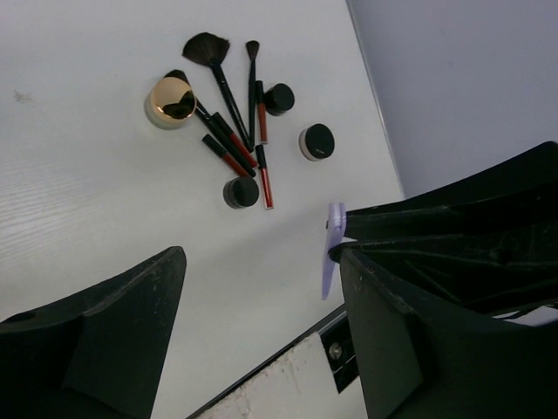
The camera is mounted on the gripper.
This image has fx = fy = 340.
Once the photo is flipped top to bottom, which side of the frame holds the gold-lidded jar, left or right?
Left

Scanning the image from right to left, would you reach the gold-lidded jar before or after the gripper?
After

